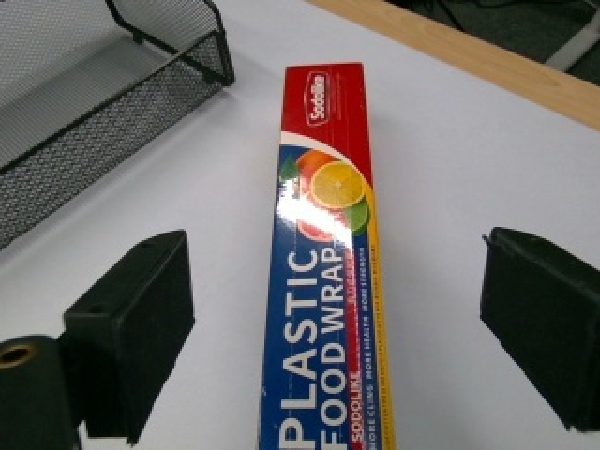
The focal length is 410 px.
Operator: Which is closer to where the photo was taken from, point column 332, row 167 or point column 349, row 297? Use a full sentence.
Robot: Between point column 349, row 297 and point column 332, row 167, the nearer to the camera turns out to be point column 349, row 297.
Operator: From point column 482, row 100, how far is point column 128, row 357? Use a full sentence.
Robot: The estimated distance from point column 128, row 357 to point column 482, row 100 is 0.328m.
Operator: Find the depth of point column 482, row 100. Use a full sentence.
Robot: The range from the camera to point column 482, row 100 is 0.319m.
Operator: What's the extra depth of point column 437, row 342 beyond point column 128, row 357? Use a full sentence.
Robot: Subtracting the depth of point column 128, row 357 from that of point column 437, row 342 gives 0.157m.
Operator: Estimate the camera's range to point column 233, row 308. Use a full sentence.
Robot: From where the picture was taken, point column 233, row 308 is about 0.243m away.
